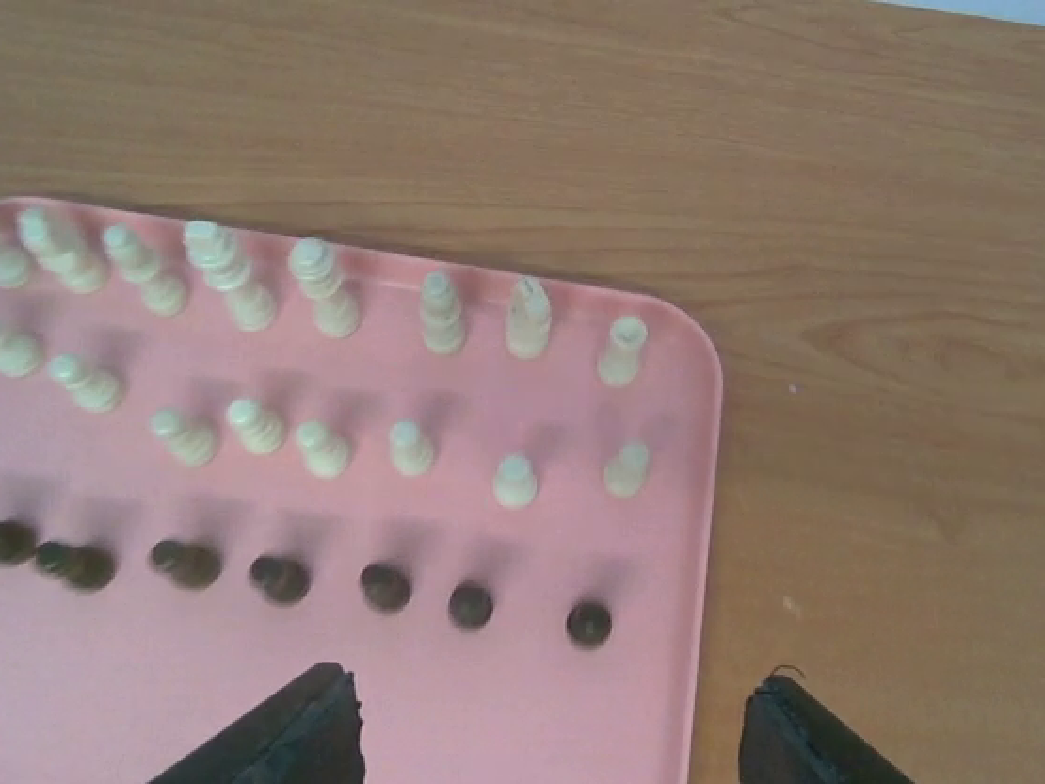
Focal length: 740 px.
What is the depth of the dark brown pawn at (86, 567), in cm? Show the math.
Actual span ≈ 2.5 cm
Endpoints: (37, 561), (113, 571)
Span in pixels = √((113 − 37)² + (571 − 561)²) = 77 px
Distance from the camera = focal length × actual span / span in pixels = 740 × 2.5 / 77 = 24.0 cm
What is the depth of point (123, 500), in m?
0.262
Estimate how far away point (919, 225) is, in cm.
32.3
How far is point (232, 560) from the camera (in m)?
0.257
